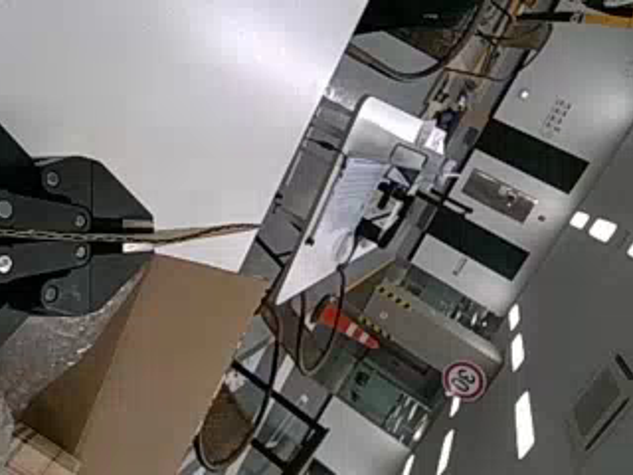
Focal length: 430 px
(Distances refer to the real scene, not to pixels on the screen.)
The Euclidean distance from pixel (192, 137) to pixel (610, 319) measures 519 cm.
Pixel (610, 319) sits 437 cm from the camera.
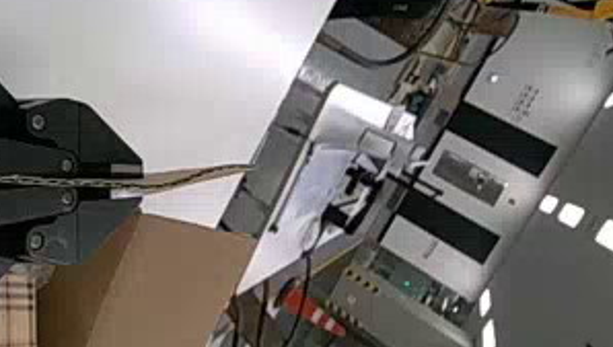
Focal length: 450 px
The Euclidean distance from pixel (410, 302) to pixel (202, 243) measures 821 cm.
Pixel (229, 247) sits 28 cm from the camera.
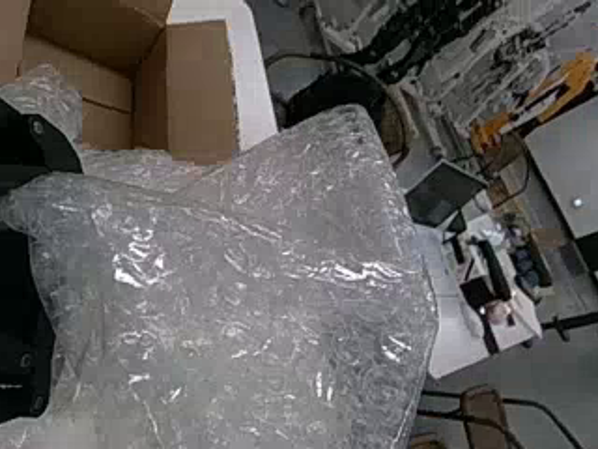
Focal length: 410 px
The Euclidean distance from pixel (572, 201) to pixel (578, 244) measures 87 cm.
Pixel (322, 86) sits 150 cm from the camera.
